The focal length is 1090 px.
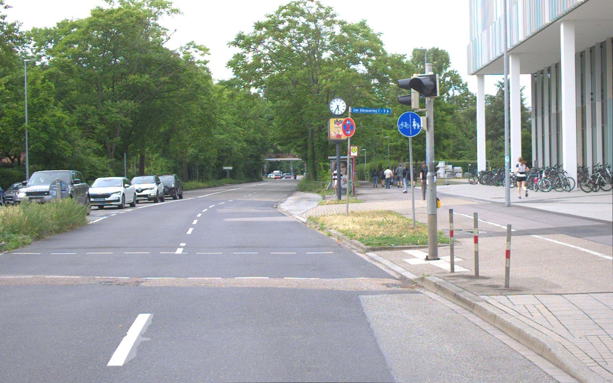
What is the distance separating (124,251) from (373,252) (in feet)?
16.4

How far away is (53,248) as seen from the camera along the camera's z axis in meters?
22.4

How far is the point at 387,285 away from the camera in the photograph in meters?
15.0

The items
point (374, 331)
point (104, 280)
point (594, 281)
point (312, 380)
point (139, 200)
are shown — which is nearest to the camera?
point (312, 380)

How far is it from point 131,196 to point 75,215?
798 inches

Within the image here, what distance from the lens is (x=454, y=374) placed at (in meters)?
8.45

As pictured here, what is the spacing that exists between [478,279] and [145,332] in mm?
5578

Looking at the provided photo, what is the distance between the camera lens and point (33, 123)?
66762 millimetres

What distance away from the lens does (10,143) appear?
79.6 meters

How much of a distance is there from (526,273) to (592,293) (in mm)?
2793

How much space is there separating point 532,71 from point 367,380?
73.4 meters

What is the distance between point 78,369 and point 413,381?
2649mm

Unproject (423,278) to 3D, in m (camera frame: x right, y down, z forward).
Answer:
(1.75, 1.34, 16.10)

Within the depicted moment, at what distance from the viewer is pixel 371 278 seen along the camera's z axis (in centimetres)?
1621

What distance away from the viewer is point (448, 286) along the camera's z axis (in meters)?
13.9

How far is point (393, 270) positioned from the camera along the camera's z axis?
694 inches

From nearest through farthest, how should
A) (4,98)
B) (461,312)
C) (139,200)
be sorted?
(461,312)
(139,200)
(4,98)

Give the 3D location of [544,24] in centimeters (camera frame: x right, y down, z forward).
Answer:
(1210, -817, 5506)

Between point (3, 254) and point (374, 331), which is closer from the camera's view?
point (374, 331)

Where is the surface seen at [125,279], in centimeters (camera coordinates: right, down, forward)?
(-262, 134, 1604)

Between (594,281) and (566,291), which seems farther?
(594,281)

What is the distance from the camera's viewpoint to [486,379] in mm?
8208
